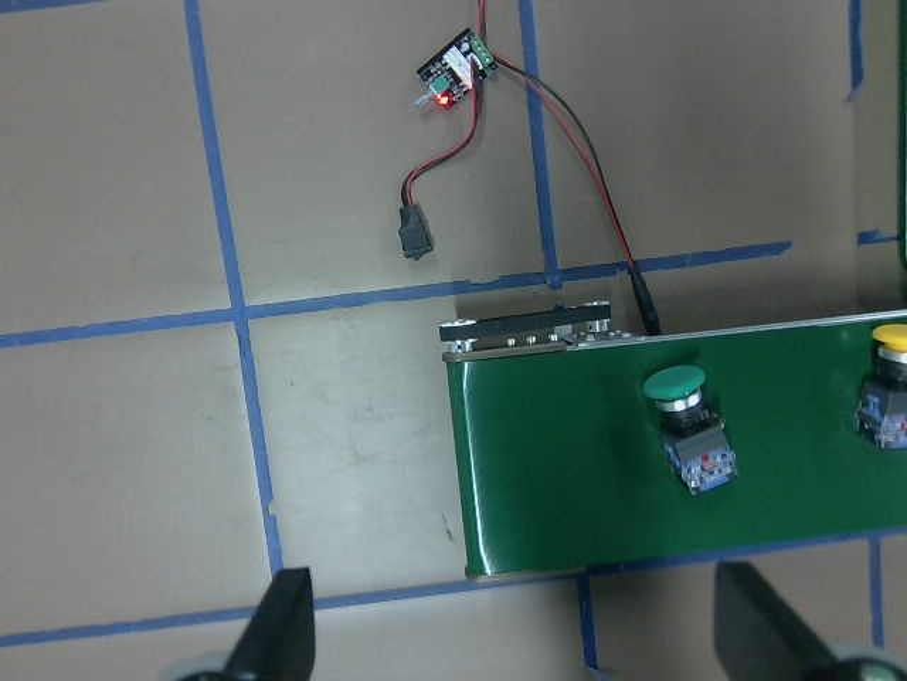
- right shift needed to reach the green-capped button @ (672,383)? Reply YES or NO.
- YES.
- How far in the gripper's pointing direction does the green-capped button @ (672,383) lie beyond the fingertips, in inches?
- About 10.7 inches along the axis.
